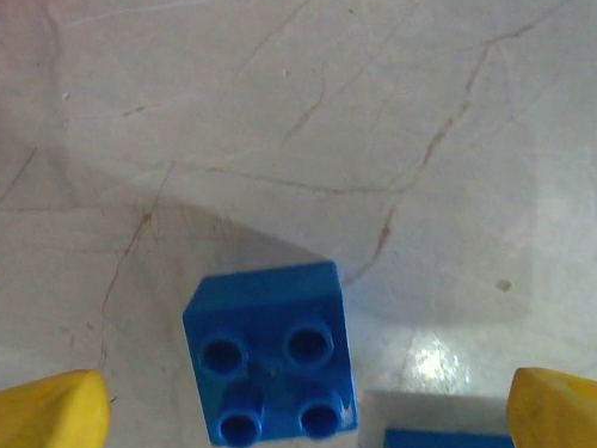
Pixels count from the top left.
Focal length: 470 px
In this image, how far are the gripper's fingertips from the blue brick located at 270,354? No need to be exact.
0.01 m.
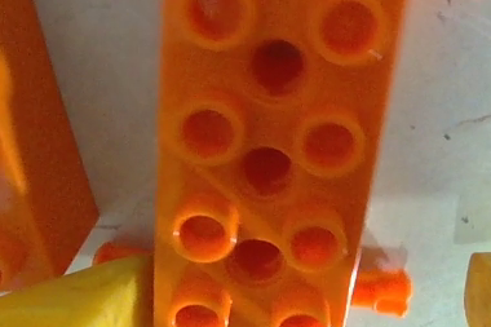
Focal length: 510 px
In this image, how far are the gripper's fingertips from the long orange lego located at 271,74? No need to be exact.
0.04 m.
